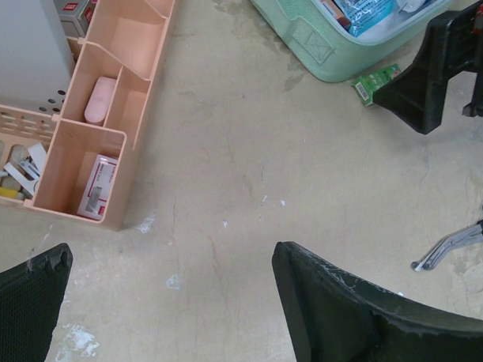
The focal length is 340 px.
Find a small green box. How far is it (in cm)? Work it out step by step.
Position in the image: (367, 83)
Edges: (358, 94), (400, 69)
Size in the image = sqrt((400 - 358)**2 + (94 - 69)**2) = 49 px
Physical size ~ 5.9 cm
Depth = focal length * physical size / size in the image = 340 * 5.9 / 49 = 40.9 cm
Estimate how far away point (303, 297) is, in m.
0.126
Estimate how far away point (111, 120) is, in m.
0.345
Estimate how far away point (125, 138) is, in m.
0.296
